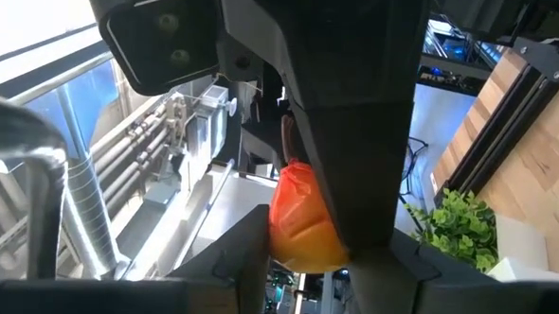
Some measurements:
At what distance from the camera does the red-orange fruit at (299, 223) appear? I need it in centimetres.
Approximately 8.6 cm.
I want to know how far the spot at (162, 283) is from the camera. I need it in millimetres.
Approximately 34 mm.
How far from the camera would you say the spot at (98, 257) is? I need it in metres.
Approximately 2.627 m.
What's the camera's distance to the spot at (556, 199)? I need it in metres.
Approximately 0.387 m.
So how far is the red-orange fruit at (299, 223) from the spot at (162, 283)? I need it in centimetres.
Approximately 5.6 cm.
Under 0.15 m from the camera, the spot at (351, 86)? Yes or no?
Yes.
